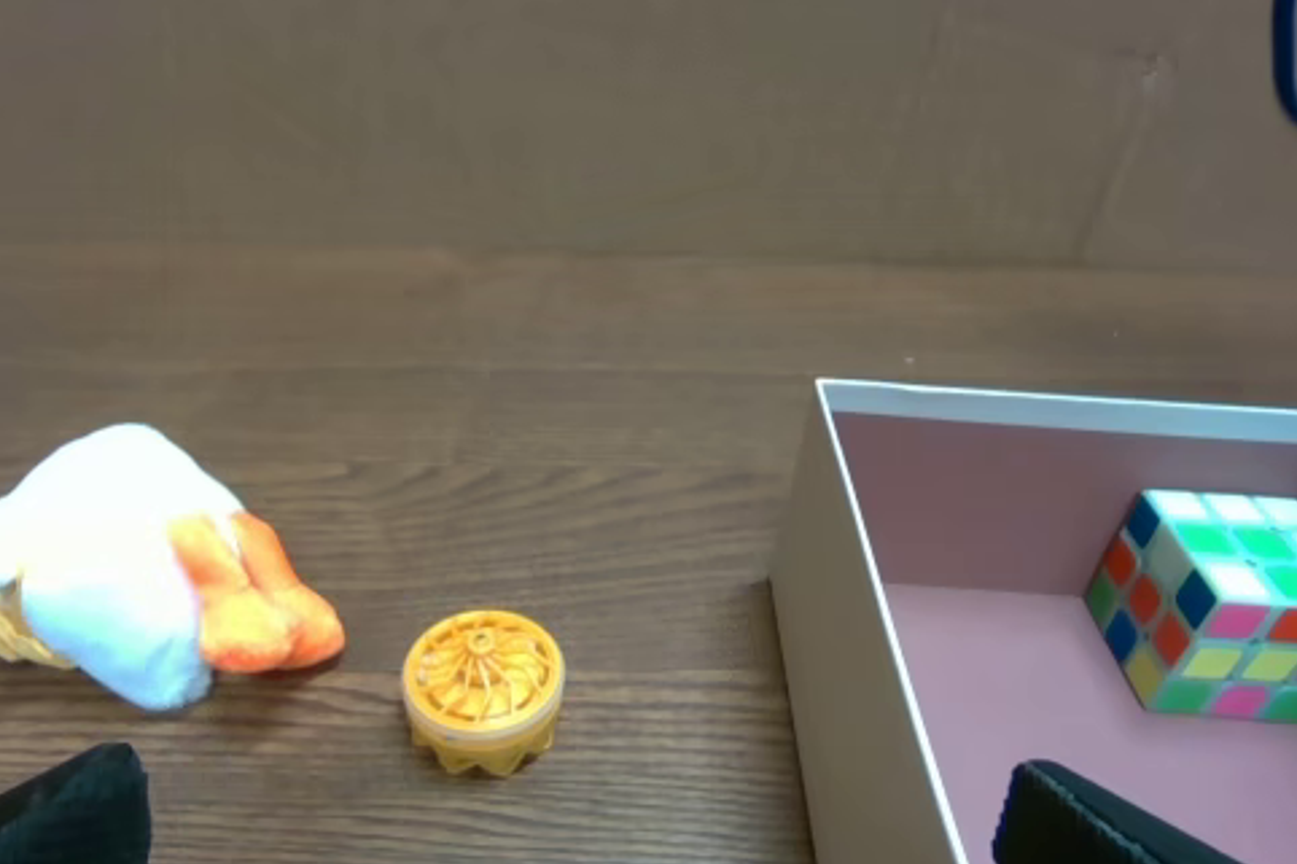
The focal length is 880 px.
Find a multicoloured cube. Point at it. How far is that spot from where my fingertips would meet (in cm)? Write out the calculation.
Where the fingertips would meet: at (571, 790), depth ~ 9.5 cm
Multicoloured cube: at (1241, 612), depth ~ 27.3 cm
Ahead = object depth - fingertip depth = 27.3 - 9.5 = 17.8 cm
Right of the fingertips ~ 21.0 cm
Down from the fingertips ~ 0.8 cm
Distance = sqrt(ahead**2 + right**2 + down**2) = sqrt(17.8**2 + 21.0**2 + 0.8**2) = 27.5 cm
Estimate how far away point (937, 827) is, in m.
0.172
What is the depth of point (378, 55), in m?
0.525
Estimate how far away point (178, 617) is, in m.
0.264
